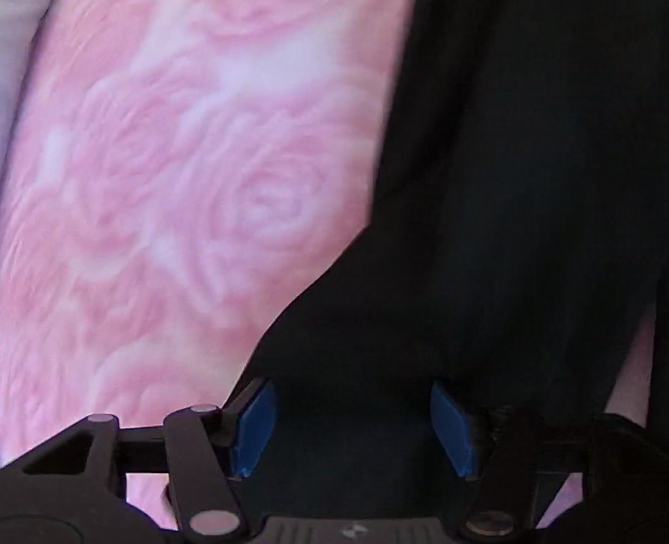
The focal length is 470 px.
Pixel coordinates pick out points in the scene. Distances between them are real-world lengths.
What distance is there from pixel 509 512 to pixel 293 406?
99 millimetres

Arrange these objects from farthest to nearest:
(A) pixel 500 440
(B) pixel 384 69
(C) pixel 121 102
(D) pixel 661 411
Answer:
(C) pixel 121 102, (B) pixel 384 69, (D) pixel 661 411, (A) pixel 500 440

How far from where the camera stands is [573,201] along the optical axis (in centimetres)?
13.5

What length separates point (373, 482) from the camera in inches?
6.00

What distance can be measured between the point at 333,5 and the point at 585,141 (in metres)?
0.133

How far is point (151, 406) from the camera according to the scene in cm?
22.2

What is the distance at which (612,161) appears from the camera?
0.426 ft

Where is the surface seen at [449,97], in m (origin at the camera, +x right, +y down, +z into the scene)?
(0.041, -0.064, 0.161)

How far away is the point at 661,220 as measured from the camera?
0.410 ft

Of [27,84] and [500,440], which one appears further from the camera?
[27,84]

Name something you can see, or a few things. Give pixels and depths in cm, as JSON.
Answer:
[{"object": "garment", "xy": [585, 155], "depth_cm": 13.3}]

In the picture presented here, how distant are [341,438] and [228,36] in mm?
209

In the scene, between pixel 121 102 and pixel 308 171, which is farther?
pixel 121 102

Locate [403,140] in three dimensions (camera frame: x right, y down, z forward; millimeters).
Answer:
(25, -49, 169)

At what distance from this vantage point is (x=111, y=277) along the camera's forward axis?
0.822 ft

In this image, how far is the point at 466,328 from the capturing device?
0.149m

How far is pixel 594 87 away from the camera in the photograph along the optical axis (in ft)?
0.427

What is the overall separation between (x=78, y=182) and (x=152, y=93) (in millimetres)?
84
